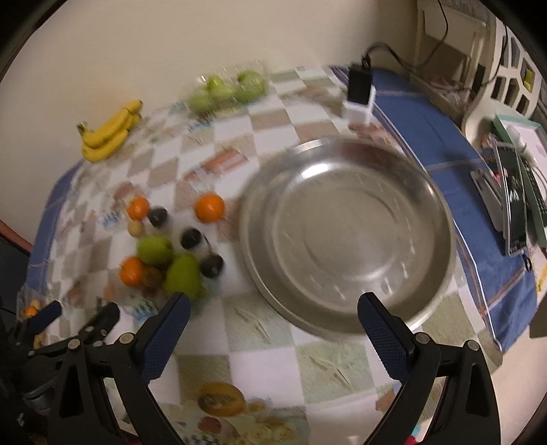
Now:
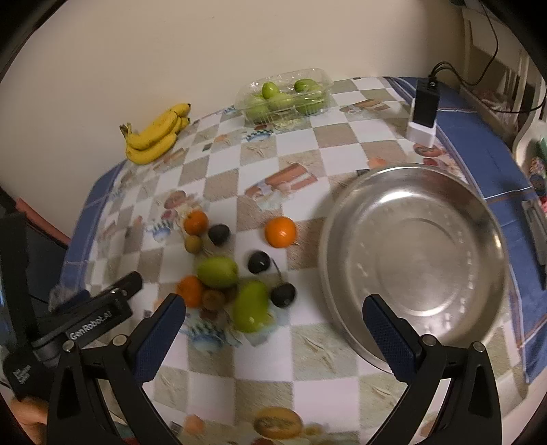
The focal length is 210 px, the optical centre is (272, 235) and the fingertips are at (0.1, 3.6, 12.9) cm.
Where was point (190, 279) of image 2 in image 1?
[132, 260]
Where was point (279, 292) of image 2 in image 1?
[207, 263]
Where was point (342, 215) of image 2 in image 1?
[265, 187]
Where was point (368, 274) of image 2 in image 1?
[295, 242]
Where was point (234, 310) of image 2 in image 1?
[166, 283]
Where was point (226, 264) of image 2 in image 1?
[160, 241]
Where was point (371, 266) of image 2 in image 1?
[299, 235]
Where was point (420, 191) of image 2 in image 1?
[349, 163]
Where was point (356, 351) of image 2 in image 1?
[287, 319]
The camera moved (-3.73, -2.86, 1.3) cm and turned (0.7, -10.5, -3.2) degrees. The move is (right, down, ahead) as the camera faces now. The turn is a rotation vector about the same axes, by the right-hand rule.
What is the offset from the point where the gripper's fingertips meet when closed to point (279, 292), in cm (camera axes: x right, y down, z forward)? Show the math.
Match in image 1: (207, 263)
Lens distortion: too large to triangulate
Estimated depth ~ 20.6 cm
Right of the camera = (x - centre x) * depth / focal length = (279 - 272) * 20.6 / 210 = 0.7 cm
Down from the camera = (y - centre y) * depth / focal length = (292 - 235) * 20.6 / 210 = 5.6 cm
Offset = (right, down, depth) - fingertips = (0.7, 5.6, 20.6) - (0.1, 3.6, 12.9) = (0.6, 2.0, 7.7) cm
Would closing now pinch that exact spot? no
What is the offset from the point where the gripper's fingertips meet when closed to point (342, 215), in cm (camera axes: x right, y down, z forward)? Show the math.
Match in image 1: (265, 187)
Lens distortion: too large to triangulate
Estimated depth ~ 21.6 cm
Right of the camera ~ 7.5 cm
Down from the camera ~ -2.2 cm
Offset = (right, down, depth) - fingertips = (7.5, -2.2, 21.6) - (0.1, 3.6, 12.9) = (7.4, -5.8, 8.7) cm
Would closing now pinch that exact spot? no
